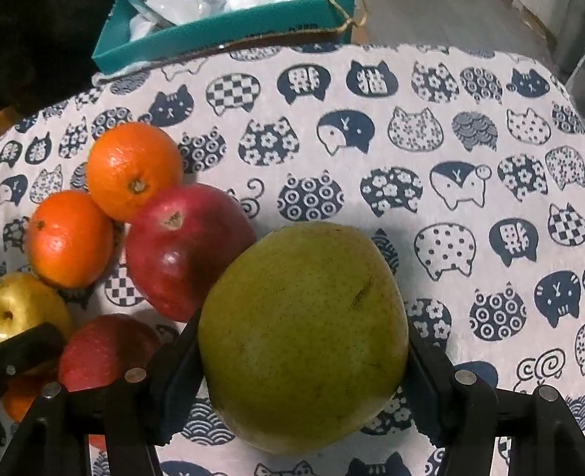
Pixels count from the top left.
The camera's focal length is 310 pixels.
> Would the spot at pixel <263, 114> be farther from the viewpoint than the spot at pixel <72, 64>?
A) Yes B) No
B
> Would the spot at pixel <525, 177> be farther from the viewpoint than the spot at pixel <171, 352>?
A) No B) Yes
B
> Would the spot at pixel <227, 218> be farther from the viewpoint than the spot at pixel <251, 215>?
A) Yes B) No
B
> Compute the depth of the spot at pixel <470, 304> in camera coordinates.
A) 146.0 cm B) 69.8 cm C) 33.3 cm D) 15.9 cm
D
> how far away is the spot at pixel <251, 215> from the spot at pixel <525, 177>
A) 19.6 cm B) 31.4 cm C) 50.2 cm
A
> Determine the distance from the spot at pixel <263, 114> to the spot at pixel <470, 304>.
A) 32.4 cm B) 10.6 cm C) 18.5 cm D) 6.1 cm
C
